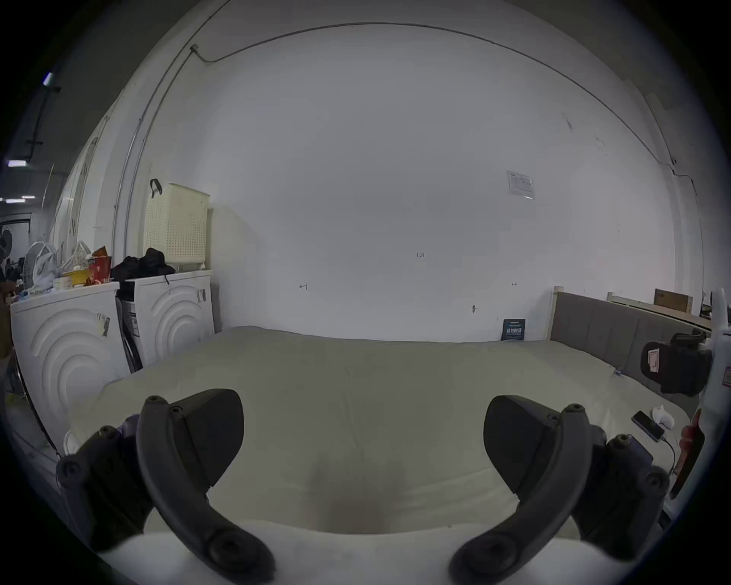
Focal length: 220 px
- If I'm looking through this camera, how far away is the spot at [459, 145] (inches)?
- The depth of the spot at [459, 145] is 40.3 in.
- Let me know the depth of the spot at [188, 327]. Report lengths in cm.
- In camera coordinates, the spot at [188, 327] has a depth of 90.2 cm.
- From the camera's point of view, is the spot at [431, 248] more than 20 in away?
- yes
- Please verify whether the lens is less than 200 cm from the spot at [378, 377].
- yes
